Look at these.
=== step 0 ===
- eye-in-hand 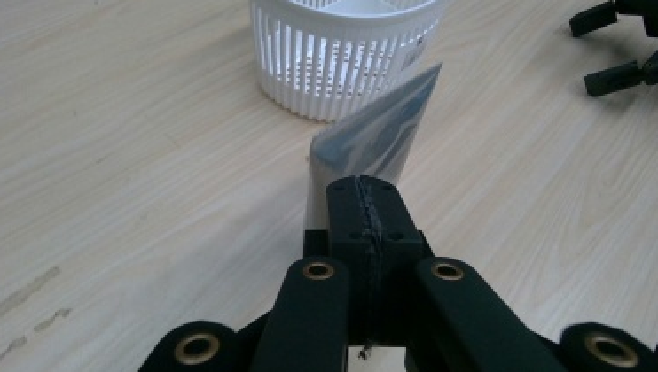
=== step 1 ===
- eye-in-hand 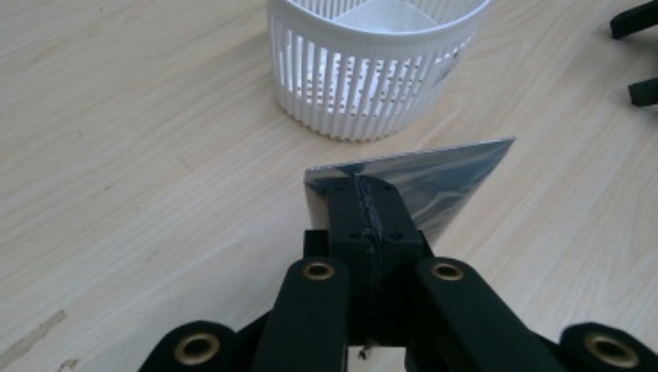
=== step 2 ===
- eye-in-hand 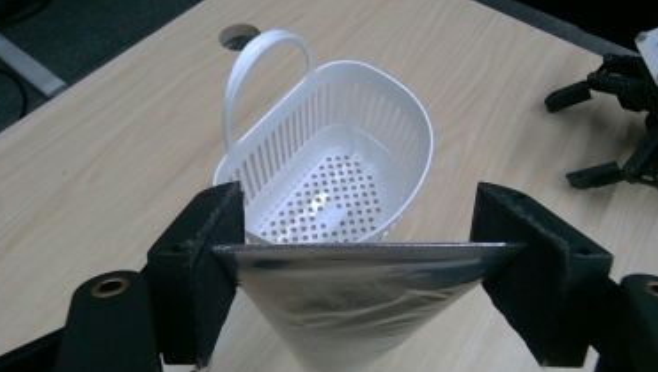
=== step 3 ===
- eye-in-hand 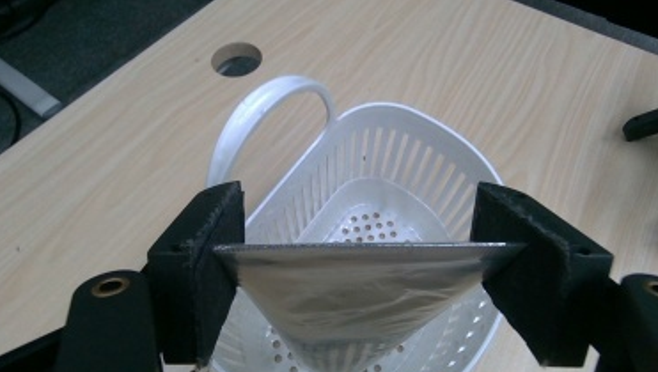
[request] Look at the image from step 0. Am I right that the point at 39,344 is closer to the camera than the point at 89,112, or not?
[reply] Yes
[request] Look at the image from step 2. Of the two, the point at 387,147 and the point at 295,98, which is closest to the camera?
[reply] point at 295,98
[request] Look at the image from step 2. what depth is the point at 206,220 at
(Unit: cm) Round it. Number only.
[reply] 8
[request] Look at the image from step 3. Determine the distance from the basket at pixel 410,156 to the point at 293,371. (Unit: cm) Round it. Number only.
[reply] 15
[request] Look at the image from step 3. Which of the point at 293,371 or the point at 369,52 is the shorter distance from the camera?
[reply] point at 293,371
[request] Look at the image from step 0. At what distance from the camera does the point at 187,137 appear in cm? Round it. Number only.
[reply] 29
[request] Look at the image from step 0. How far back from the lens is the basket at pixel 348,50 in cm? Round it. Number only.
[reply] 24
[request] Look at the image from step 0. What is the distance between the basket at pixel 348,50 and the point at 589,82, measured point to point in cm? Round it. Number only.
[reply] 26
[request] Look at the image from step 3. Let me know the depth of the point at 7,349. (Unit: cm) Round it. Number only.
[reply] 24
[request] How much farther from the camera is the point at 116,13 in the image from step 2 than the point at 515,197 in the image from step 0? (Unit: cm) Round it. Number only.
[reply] 114
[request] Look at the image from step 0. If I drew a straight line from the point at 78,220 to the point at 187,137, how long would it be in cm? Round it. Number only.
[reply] 9
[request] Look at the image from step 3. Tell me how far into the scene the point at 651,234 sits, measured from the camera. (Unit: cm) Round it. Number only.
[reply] 29
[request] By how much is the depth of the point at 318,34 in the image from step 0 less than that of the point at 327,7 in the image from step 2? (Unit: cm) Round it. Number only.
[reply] 26
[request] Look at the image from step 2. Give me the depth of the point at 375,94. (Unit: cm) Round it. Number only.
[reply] 31
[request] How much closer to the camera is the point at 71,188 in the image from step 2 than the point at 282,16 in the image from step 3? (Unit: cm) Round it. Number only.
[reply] 7
